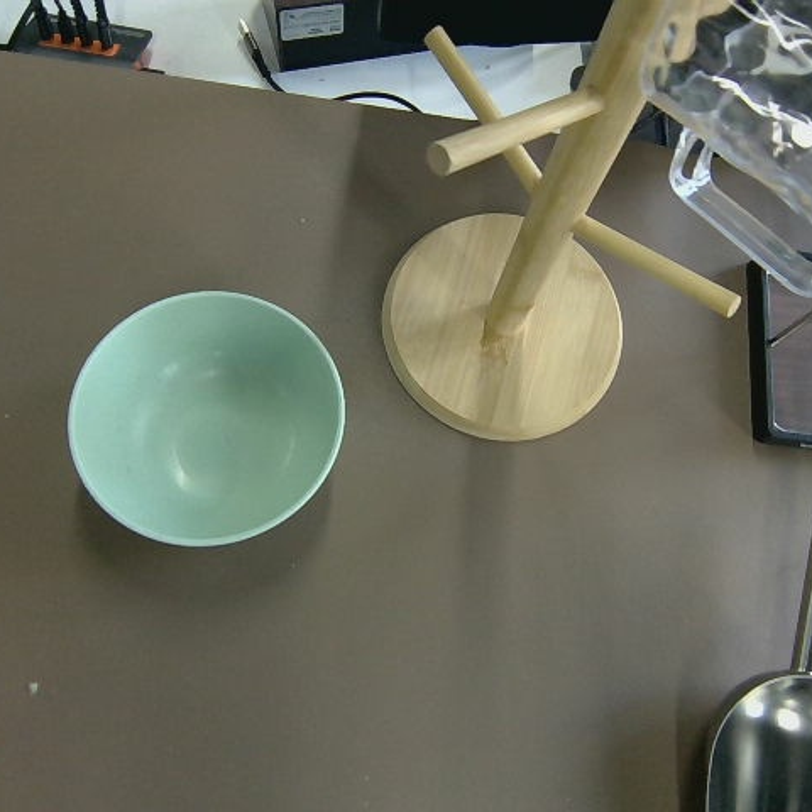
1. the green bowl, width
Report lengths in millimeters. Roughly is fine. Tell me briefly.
The width of the green bowl is 133 millimetres.
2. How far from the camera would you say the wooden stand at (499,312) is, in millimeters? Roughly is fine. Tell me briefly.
Measured from the camera, the wooden stand at (499,312) is 446 millimetres away.
